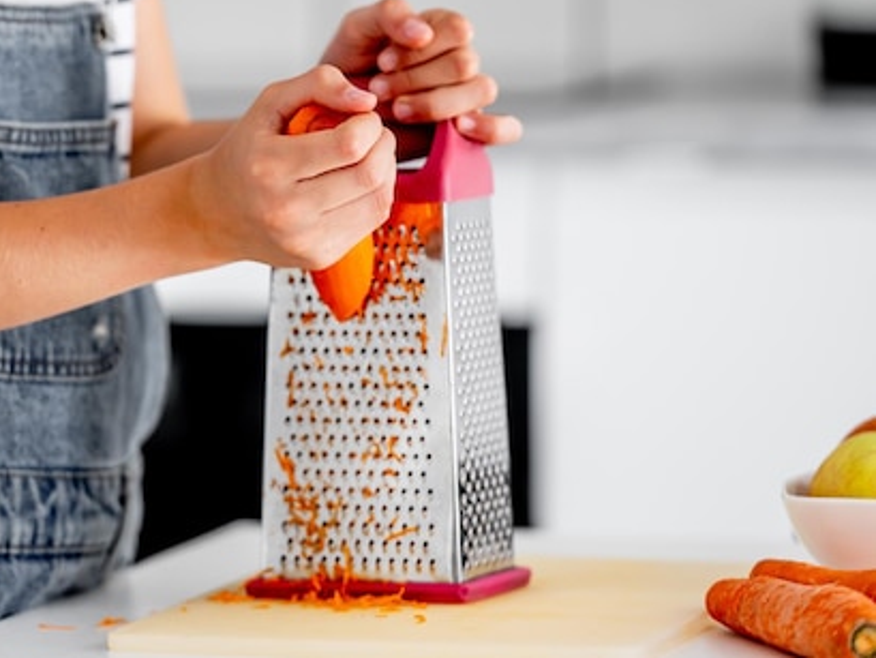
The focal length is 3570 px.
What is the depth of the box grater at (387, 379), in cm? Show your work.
Endpoints: (444, 123), (441, 601)
Physical size ~ 23.6 cm
Size in the image = sqrt((444 - 441)**2 + (601 - 123)**2) = 478 px
Distance = focal length * physical size / size in the image = 3570 * 23.6 / 478 = 176.3 cm
